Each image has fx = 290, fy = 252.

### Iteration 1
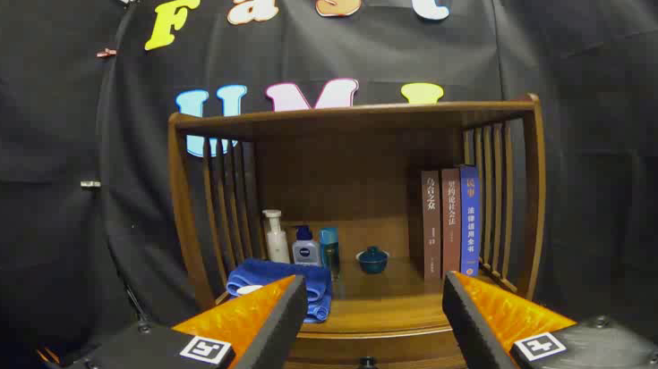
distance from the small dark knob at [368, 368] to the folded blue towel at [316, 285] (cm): 19.0
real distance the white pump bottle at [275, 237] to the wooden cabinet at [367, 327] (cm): 29.5
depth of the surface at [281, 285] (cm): 14.2
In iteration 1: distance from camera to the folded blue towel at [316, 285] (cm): 47.9

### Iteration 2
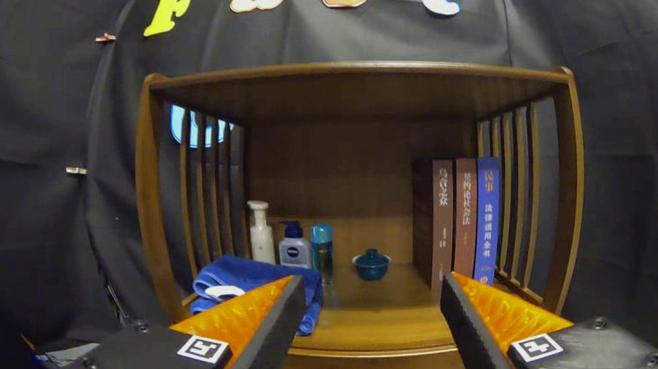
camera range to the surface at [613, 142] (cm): 52.8
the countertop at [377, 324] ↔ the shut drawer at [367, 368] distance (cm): 8.9
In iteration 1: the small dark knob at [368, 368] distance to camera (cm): 38.5
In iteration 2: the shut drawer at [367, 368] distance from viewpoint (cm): 29.5
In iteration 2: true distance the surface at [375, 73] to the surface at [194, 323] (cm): 29.3
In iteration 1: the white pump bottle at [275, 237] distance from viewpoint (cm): 61.4
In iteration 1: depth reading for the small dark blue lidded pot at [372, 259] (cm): 61.4
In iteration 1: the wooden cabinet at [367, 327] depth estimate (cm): 41.0
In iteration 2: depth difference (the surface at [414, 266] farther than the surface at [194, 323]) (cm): 49.5
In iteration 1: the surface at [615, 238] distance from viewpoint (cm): 53.2
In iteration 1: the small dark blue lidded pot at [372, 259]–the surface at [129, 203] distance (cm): 106.2
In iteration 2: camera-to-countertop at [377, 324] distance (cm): 37.3
